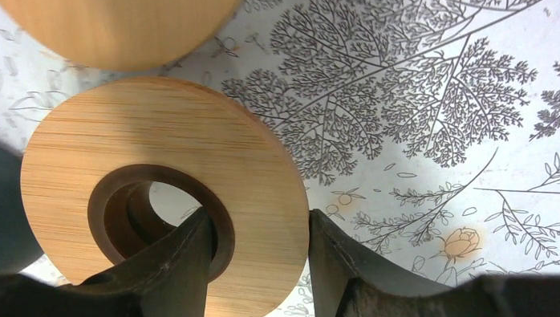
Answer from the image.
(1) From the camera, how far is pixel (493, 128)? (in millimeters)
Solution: approx. 163 mm
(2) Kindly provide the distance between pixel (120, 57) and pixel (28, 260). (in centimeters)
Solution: approx. 15.1 cm
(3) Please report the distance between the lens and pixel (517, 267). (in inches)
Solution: approx. 7.5 in
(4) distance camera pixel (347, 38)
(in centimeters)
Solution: approx. 15.4 cm
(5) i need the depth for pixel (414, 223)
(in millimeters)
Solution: approx. 187 mm
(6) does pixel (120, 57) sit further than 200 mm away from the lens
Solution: no
